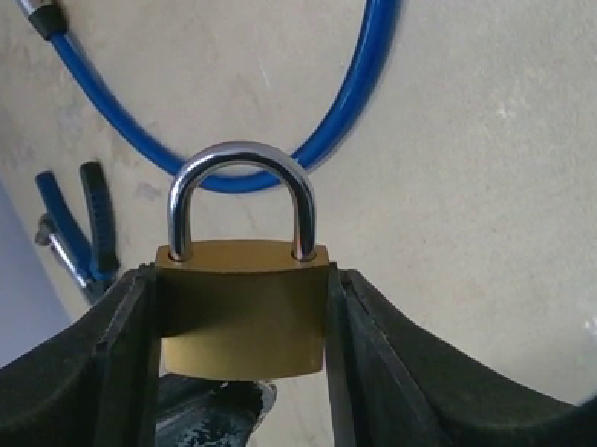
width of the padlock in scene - 4 cm
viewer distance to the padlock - 14 cm
